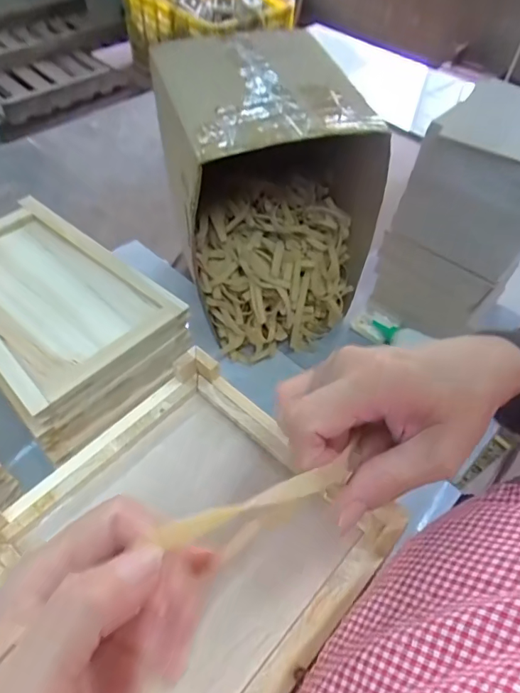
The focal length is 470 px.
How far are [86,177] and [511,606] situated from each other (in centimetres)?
126.4

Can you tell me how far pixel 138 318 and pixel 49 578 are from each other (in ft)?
1.678

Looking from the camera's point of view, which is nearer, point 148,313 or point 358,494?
point 358,494

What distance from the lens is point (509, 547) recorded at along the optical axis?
0.676 feet

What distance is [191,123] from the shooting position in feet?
1.892

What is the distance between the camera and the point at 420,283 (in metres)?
0.835

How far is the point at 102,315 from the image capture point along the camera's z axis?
659 mm

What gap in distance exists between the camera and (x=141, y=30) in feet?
6.632

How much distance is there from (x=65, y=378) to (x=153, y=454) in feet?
0.949

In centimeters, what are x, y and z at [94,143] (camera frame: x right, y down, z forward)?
(-46.6, -57.2, 133.8)

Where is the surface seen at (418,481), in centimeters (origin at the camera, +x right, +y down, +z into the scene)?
(7.4, 6.3, 22.2)

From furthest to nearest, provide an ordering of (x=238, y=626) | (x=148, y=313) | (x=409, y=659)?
(x=148, y=313) > (x=238, y=626) > (x=409, y=659)

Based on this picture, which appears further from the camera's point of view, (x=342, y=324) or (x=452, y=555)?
(x=342, y=324)

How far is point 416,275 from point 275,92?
0.391 meters

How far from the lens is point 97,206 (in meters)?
1.219

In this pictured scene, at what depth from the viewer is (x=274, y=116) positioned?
597 mm

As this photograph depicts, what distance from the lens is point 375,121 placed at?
1.967ft

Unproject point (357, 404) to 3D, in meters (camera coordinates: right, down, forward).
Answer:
(0.044, 0.026, 0.212)

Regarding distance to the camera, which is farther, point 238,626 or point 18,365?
point 18,365

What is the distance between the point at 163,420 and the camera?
0.365 metres

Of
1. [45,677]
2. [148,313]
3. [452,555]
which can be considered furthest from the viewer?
[148,313]

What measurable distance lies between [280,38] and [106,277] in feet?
1.450
